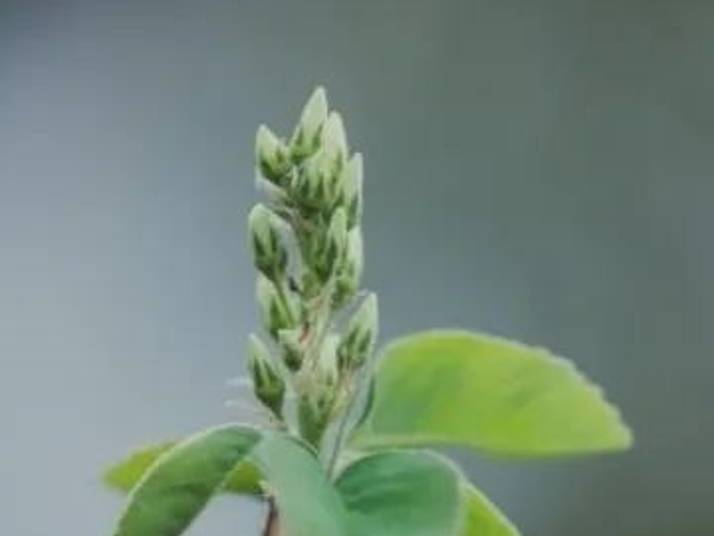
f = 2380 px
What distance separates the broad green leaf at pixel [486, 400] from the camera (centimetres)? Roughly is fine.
23 cm
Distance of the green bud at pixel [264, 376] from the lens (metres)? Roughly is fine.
0.24 m
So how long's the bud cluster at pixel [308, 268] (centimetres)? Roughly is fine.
3 cm
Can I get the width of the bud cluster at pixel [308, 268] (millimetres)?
10 mm
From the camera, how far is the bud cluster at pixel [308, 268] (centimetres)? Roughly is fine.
23 cm
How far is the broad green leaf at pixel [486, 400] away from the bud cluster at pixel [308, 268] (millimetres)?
22 mm
